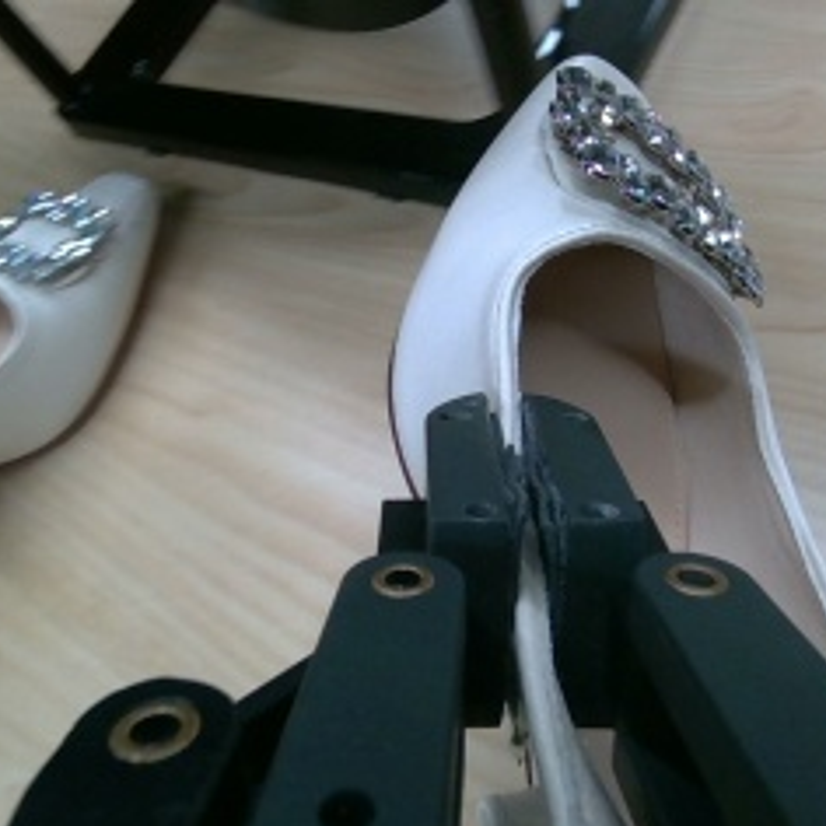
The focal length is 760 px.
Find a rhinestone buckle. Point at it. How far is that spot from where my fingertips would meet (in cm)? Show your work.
Where the fingertips would meet: at (502, 464), depth ≈ 11.2 cm
Rhinestone buckle: at (628, 148), depth ≈ 15.6 cm
Forward = object depth − fingertip depth = 15.6 − 11.2 = 4.4 cm
Right of the fingertips ≈ 2.9 cm
Down from the fingertips ≈ -6.2 cm
Straight-line distance = √(forward² + right² + down²) = √(4.4² + 2.9² + (-6.2)²) = 8.1 cm
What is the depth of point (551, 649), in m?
0.08
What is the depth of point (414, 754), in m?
0.05
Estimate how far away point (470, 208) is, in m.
0.16
